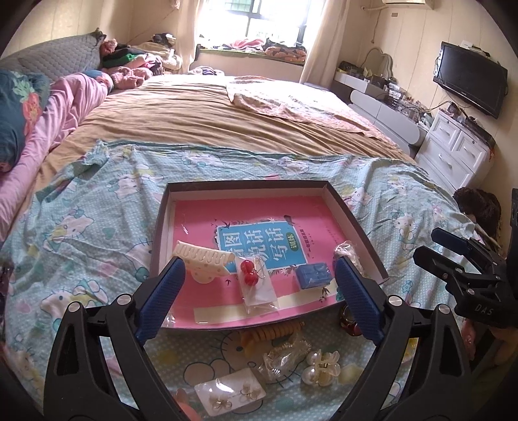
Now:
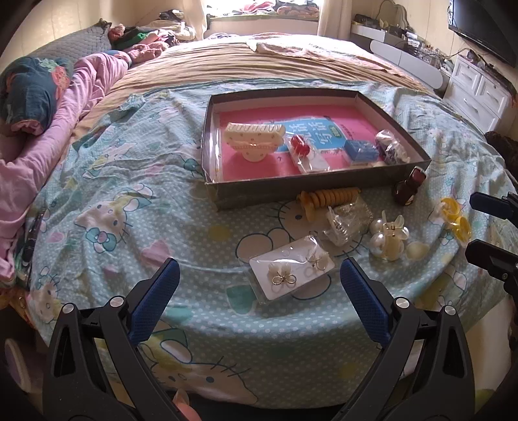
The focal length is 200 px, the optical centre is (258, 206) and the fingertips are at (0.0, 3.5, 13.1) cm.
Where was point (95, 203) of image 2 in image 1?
[56, 287]
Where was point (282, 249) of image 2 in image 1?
[222, 380]
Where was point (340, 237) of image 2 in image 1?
[272, 377]
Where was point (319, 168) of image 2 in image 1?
[264, 301]
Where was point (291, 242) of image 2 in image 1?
[231, 373]
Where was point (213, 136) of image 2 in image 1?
[164, 241]
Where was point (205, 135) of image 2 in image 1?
[156, 241]
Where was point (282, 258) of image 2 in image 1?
[221, 388]
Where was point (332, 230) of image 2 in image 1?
[265, 370]
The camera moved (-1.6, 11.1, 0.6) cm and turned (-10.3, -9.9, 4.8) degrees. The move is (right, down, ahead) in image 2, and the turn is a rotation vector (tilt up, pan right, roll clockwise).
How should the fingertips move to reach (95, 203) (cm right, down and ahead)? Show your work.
In image 1: (56, 287)
Lens distortion: too large to triangulate
Estimated depth ≈ 21.3 cm
Right of the camera ≈ -23.2 cm
Down from the camera ≈ -0.5 cm
From the fingertips = (right, down, depth) - fingertips = (-23.2, -0.5, 21.3) - (0.0, 3.5, 13.1) = (-23.2, -4.0, 8.2) cm
If I closed now, would that point be between the fingertips? no
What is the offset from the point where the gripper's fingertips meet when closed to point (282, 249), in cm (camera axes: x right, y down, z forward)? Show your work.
In image 1: (222, 380)
Lens distortion: too large to triangulate
Estimated depth ≈ 16.7 cm
Right of the camera = (x - centre x) × depth / focal length = (282 - 258) × 16.7 / 200 = 2.0 cm
Down from the camera = (y - centre y) × depth / focal length = (249 - 206) × 16.7 / 200 = 3.6 cm
From the fingertips = (right, down, depth) - fingertips = (2.0, 3.6, 16.7) - (0.0, 3.5, 13.1) = (2.0, 0.1, 3.6) cm
If I closed now, would that point be between the fingertips? no
